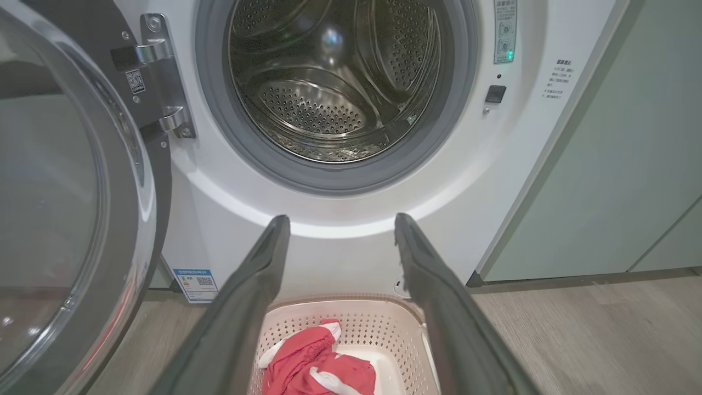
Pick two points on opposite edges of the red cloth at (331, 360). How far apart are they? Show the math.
Real span: about 15.8 cm
Edge pixels: (272, 360), (365, 360)
Span in pixels = 365 - 272 = 93 px
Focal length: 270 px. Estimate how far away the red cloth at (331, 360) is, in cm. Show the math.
Distance = focal length * real span / span in pixels = 270 * 15.8 / 93 = 45.9 cm
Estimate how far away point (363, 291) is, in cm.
58.2
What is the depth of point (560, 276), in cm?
62.6
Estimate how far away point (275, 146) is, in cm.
41.9
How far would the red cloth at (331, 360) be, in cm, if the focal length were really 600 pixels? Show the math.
Distance = focal length * real span / span in pixels = 600 * 15.8 / 93 = 101.9 cm
